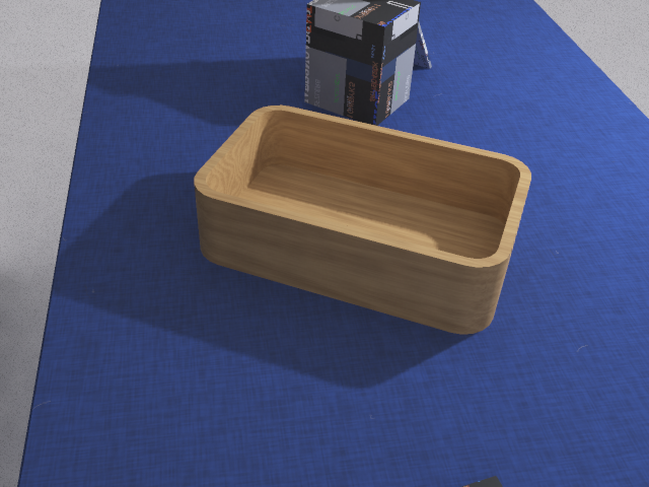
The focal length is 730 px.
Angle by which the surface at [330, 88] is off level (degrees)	90
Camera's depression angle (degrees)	40
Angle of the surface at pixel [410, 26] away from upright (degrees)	0
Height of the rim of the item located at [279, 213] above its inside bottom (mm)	57
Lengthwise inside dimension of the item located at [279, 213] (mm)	226
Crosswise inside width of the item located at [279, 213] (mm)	131
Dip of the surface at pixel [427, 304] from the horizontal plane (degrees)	90
